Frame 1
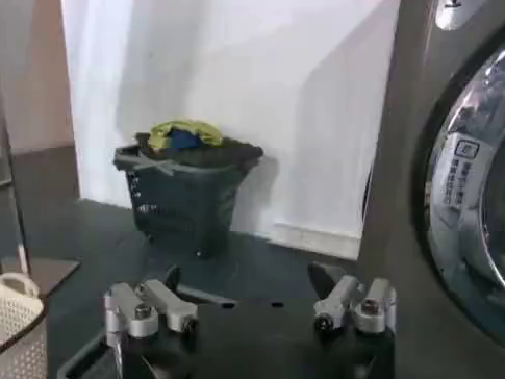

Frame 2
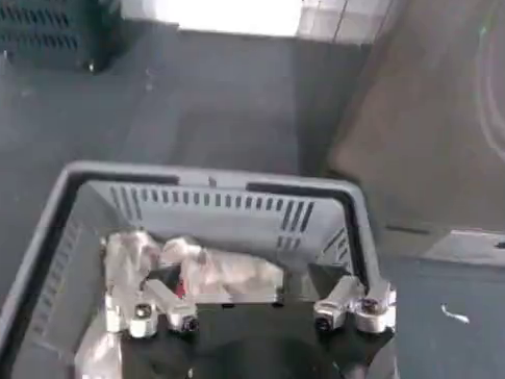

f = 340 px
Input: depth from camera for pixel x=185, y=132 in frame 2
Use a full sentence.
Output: The camera sees pixel x=185, y=132 in frame 2 at a depth of 2.6 ft.
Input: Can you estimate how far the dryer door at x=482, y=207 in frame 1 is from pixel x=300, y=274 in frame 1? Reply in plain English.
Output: Straight-line distance, pixel x=300, y=274 in frame 1 to the dryer door at x=482, y=207 in frame 1: 2.6 ft.
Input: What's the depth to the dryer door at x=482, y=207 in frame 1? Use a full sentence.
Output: The z-distance from the camera to the dryer door at x=482, y=207 in frame 1 is 1.5 ft.
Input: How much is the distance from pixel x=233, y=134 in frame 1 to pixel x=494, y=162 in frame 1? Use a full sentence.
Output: The 3D distance between pixel x=233, y=134 in frame 1 and pixel x=494, y=162 in frame 1 comes to 3.4 ft.
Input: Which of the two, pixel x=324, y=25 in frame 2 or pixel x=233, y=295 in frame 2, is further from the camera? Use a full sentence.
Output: Ranking pixel x=324, y=25 in frame 2 and pixel x=233, y=295 in frame 2 by depth, the farther comes out as pixel x=324, y=25 in frame 2.
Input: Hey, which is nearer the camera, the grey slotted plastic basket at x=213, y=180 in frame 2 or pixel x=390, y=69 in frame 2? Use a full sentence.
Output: The grey slotted plastic basket at x=213, y=180 in frame 2 and pixel x=390, y=69 in frame 2 differ in depth, and the closer of them is pixel x=390, y=69 in frame 2.
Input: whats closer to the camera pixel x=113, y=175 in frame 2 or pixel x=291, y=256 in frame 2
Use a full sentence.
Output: Weighing pixel x=113, y=175 in frame 2 against pixel x=291, y=256 in frame 2 for camera distance, the nearer is pixel x=113, y=175 in frame 2.
